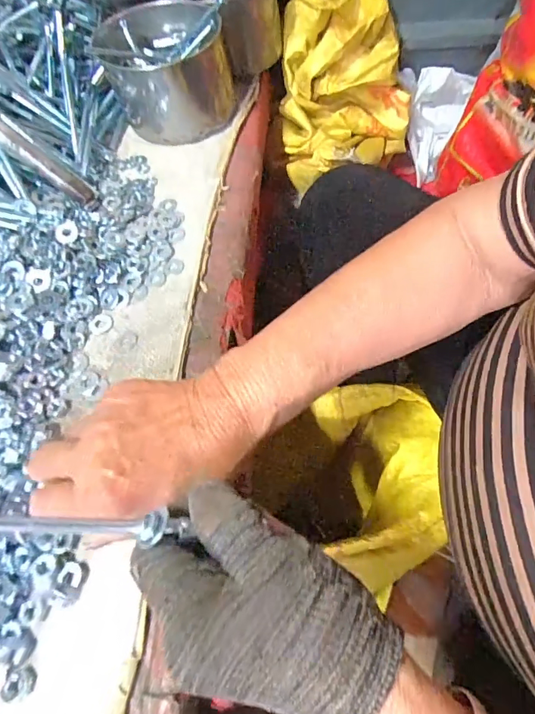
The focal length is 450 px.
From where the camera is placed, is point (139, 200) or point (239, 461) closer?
point (239, 461)

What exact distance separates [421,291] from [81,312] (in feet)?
0.902

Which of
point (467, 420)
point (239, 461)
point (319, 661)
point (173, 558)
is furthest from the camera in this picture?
point (467, 420)

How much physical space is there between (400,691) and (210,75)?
1.705 ft

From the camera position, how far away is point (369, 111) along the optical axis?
1.950 feet

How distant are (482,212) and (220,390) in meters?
0.202

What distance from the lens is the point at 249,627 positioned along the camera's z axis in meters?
0.203

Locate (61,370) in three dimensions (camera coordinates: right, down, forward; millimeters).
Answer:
(-156, 6, 376)

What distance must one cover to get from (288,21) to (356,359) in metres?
0.497

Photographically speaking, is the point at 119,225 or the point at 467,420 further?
the point at 119,225

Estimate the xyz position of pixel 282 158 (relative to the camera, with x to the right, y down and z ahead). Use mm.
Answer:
(21, -269, 580)

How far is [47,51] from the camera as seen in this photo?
0.467m

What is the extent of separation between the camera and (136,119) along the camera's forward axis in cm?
49.6

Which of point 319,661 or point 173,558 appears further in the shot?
point 173,558

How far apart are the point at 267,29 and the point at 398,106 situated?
19.7 cm

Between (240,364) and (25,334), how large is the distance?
191mm

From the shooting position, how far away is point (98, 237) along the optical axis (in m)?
0.418

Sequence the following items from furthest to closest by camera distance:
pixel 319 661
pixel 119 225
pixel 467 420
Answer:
pixel 119 225, pixel 467 420, pixel 319 661

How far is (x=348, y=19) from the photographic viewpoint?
1.689 ft

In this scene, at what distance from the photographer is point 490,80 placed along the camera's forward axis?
18.93 inches

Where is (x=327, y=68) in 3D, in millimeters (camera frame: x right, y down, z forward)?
(76, -366, 520)

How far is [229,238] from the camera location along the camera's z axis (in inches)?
16.72

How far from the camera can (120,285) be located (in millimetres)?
408
